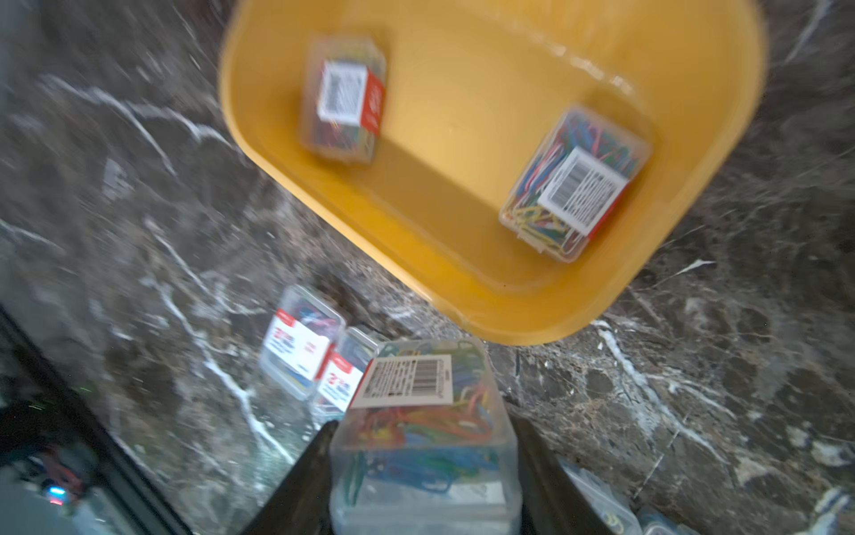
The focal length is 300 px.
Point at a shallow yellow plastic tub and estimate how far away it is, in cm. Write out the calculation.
Location: (663, 63)
Edge pixels: (268, 172), (714, 172)
Size in the image = 714 - 268 = 446 px
Actual size ~ 20.8 cm
Depth = focal length * actual size / size in the image = 300 * 20.8 / 446 = 14.0 cm
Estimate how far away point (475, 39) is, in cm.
19.2
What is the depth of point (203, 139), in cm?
27.2
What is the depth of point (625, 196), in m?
0.16
